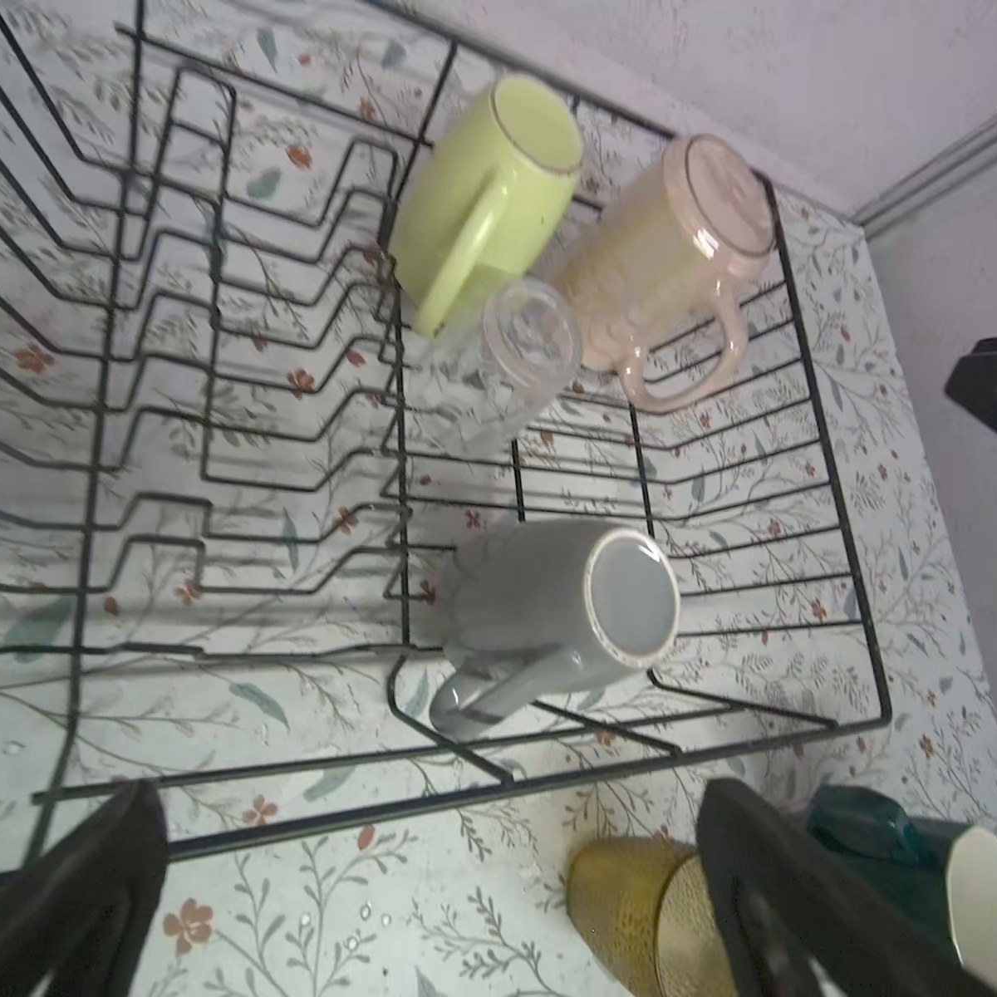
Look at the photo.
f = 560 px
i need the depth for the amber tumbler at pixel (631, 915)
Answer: 0.261 meters
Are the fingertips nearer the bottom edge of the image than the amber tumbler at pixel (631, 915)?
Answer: No
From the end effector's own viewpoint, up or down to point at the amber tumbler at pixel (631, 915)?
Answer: Down
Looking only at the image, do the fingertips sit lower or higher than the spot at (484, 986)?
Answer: Higher
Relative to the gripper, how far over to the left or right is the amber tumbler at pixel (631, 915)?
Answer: Right by 0.086 meters
